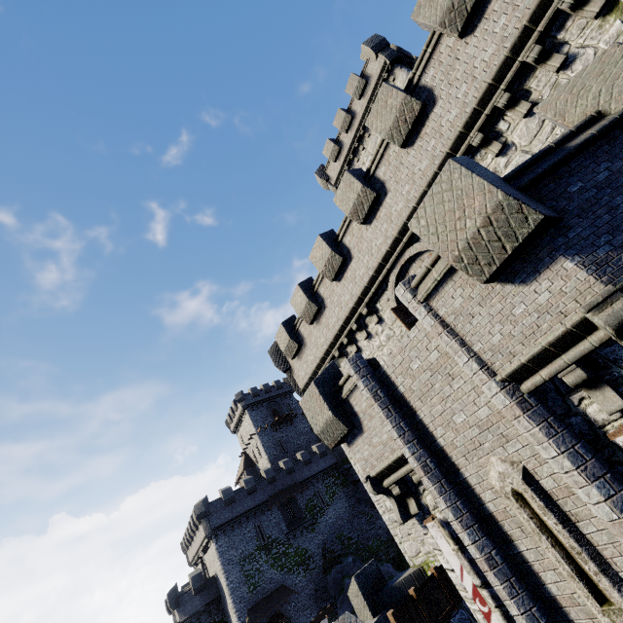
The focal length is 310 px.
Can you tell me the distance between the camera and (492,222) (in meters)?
4.95

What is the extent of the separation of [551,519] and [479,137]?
9.19 metres

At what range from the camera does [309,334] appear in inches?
658

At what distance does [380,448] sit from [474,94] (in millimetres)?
10101

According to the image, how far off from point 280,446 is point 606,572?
51839 millimetres

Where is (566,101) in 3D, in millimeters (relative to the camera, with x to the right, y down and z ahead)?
(4785, -3943, 5855)

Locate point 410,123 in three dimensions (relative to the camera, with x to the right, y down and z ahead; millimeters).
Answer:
(3177, -6056, 10016)

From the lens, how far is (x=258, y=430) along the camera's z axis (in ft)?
173

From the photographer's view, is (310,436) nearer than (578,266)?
No

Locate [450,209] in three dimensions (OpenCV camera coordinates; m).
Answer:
(2.41, -1.77, 5.42)

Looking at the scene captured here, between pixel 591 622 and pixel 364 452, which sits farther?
pixel 364 452

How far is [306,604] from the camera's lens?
1390 inches

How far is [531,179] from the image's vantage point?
529 cm

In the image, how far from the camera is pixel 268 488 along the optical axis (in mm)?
42000

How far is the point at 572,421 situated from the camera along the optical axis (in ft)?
17.5

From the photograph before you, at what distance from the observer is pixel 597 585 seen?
5.23 meters

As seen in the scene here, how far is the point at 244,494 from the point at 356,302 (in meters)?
37.8

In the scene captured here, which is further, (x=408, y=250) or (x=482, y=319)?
(x=408, y=250)

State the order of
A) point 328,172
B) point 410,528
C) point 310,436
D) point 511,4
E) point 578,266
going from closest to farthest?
point 578,266, point 511,4, point 410,528, point 328,172, point 310,436

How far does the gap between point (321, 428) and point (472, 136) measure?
9.70 metres

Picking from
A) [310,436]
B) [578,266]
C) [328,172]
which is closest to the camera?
[578,266]

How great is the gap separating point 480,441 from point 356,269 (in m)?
8.18

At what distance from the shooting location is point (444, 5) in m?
8.50
